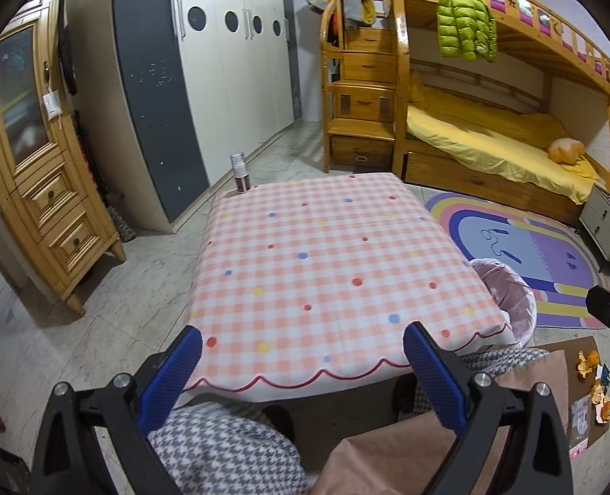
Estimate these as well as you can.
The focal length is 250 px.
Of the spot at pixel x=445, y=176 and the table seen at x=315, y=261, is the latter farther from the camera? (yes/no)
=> no
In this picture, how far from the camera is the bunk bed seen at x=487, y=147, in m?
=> 1.109 meters
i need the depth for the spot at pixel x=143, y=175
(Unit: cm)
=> 96.3 centimeters
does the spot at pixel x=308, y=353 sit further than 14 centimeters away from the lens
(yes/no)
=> yes
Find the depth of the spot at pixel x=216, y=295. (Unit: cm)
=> 35.0 centimeters
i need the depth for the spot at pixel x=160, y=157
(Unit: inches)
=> 38.9 inches
